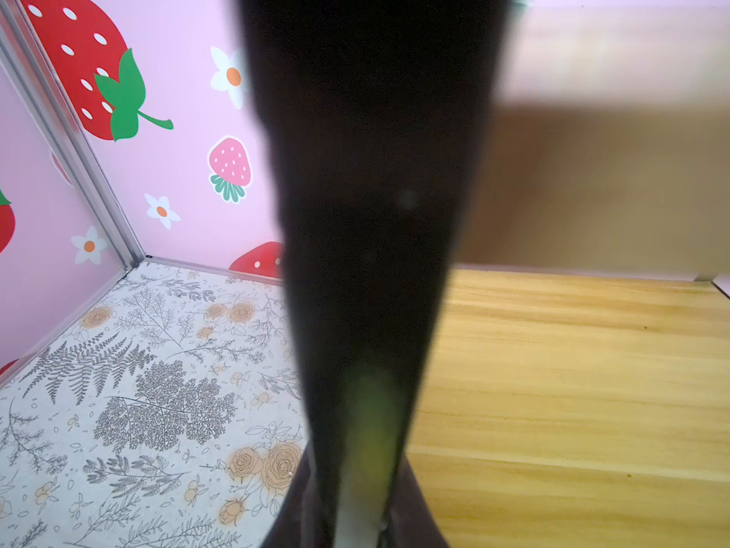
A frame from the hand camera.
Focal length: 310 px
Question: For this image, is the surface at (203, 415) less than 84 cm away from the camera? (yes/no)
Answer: yes

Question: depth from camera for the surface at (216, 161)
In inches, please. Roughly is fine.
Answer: 17 in

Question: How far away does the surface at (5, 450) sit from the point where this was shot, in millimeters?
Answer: 313 mm

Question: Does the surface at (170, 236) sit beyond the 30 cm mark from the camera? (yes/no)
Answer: yes

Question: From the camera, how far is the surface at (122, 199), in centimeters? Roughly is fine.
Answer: 50 cm

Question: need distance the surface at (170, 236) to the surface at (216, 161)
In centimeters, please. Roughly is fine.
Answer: 19 cm

